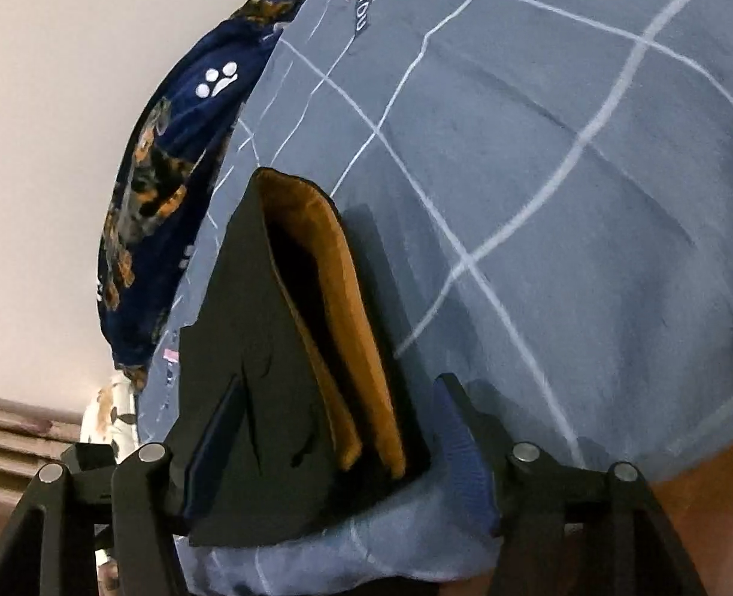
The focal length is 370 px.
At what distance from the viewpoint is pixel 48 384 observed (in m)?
0.89

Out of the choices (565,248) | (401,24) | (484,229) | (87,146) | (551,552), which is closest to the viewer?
(551,552)

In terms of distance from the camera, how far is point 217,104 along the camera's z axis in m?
0.45

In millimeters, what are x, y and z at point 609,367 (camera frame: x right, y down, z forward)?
(85, 25, 106)

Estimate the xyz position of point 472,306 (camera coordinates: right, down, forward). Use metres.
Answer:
(0.046, 0.004, 0.156)

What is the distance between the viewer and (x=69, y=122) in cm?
45.6

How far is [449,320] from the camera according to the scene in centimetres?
16.4

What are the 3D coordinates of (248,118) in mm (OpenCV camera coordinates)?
(-158, -245, 441)

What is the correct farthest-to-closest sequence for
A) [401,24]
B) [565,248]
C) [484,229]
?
1. [401,24]
2. [484,229]
3. [565,248]

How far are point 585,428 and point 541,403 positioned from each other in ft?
0.07

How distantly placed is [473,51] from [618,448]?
20.5 centimetres

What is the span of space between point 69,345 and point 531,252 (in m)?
1.17

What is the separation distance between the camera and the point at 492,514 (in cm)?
6.6

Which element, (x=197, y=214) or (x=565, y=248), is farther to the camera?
(x=197, y=214)

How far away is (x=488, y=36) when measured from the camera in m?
0.16

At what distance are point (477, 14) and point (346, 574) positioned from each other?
34.7 centimetres

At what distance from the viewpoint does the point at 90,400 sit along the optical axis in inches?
40.15

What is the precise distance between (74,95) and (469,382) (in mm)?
738

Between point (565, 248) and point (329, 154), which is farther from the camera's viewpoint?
point (329, 154)

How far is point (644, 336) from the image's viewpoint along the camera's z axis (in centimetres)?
9.8

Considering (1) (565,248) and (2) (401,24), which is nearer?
(1) (565,248)

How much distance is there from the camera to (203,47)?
17.89 inches

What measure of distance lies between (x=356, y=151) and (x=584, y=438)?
0.22m
